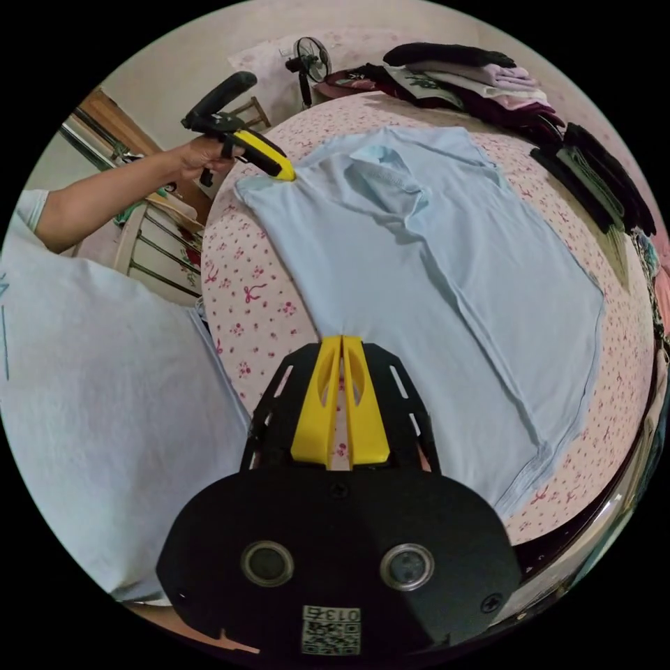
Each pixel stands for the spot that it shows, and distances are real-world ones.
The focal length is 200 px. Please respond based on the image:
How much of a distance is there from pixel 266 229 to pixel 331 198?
9.1 cm

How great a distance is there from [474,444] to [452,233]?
0.201 m

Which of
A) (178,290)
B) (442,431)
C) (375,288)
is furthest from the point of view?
(178,290)

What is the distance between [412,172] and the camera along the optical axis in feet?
0.638

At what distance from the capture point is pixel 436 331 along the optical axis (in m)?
0.150

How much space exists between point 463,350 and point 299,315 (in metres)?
0.151

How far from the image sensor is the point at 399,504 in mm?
40

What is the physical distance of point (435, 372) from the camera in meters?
0.145

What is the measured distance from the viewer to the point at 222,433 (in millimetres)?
168

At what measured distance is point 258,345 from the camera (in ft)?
0.617

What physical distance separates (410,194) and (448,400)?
20.7cm

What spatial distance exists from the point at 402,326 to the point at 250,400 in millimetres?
159

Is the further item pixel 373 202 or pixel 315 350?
pixel 373 202

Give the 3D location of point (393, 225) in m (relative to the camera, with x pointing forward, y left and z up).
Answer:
(0.177, -0.059, 0.118)

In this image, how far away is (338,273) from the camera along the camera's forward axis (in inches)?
7.06

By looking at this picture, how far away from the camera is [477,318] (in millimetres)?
143

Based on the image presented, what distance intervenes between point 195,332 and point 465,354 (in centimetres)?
30.7

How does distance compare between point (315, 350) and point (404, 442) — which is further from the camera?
point (315, 350)

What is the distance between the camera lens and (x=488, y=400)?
12.9 cm

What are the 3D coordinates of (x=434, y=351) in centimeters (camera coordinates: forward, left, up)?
(14.8, -8.0, -0.9)

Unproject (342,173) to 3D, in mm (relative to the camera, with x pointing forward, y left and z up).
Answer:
(217, -8, 235)

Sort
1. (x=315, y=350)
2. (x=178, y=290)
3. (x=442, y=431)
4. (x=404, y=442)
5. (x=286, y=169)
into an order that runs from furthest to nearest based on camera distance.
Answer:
1. (x=178, y=290)
2. (x=286, y=169)
3. (x=442, y=431)
4. (x=315, y=350)
5. (x=404, y=442)

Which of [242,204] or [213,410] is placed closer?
[213,410]
